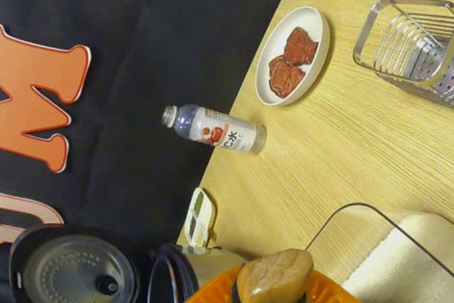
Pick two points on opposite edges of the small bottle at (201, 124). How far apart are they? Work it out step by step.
Actual size ≈ 18.8 cm
Edges: (163, 114), (263, 142)
Apparent size = √((263 − 163)² + (142 − 114)²) = 104 px
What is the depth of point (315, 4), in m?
0.537
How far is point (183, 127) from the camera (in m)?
0.509
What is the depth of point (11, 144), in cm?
60.3
